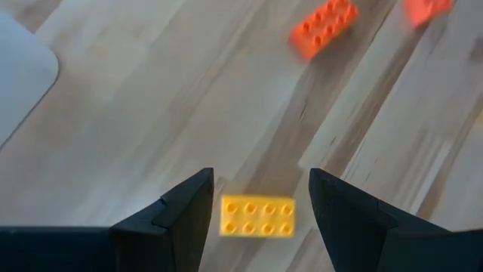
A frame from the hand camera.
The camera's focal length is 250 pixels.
Which direction, left or right, aligns the end effector with the orange block seen at (334,16)?
right
How much reach is still needed along the approach axis to get level with the orange block seen at (334,16)?
approximately 15.9 centimeters
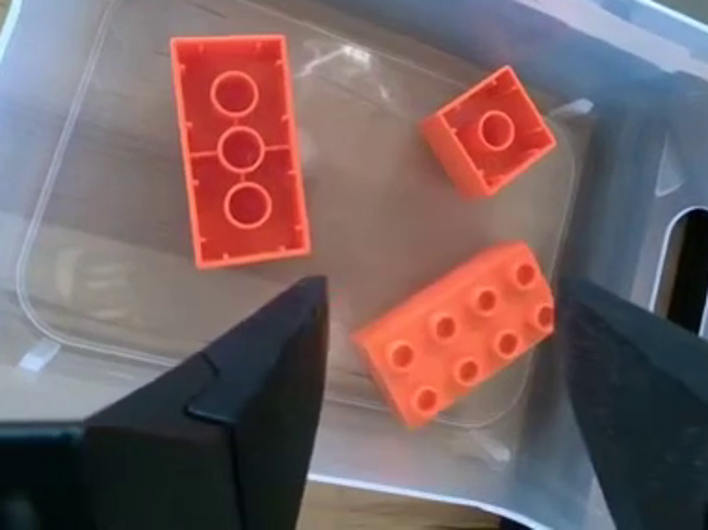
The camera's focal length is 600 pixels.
Which direction, left or right, aligns the end effector with the red block seen at (487,136)?
right
How much reach is still needed along the approach axis to get level with the red block seen at (487,136)?
approximately 10.1 centimeters
